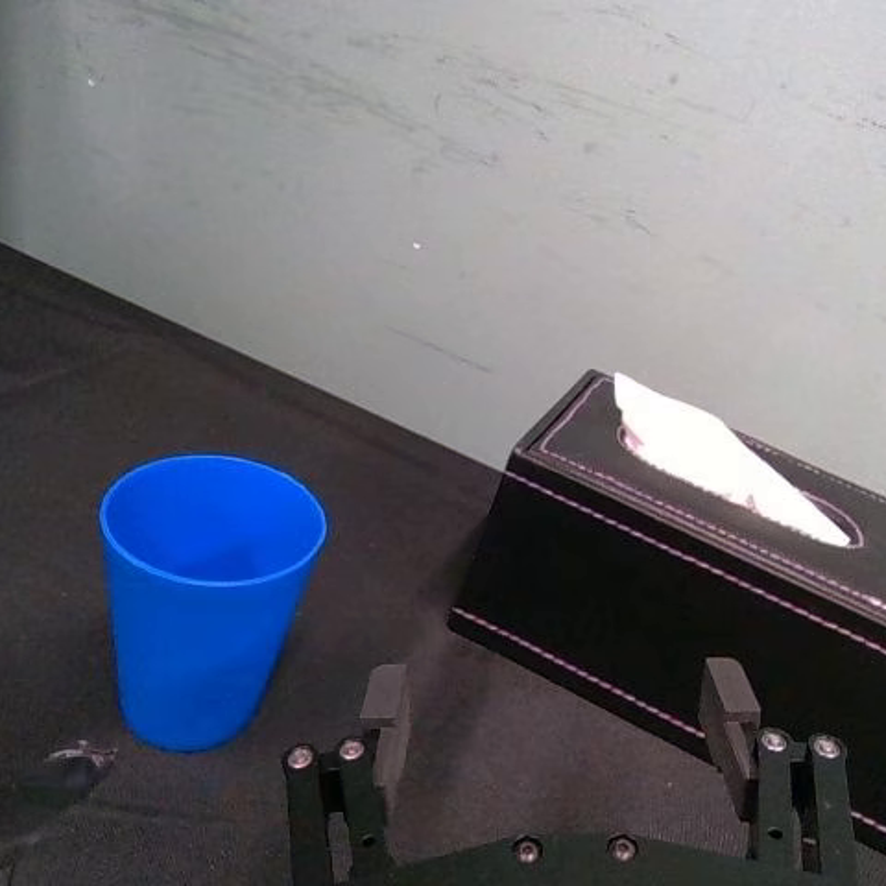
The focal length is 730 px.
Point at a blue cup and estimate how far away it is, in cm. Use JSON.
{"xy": [209, 602], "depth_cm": 19.4}
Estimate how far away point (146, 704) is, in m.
0.222
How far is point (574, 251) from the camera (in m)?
0.641
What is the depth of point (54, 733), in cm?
22.7
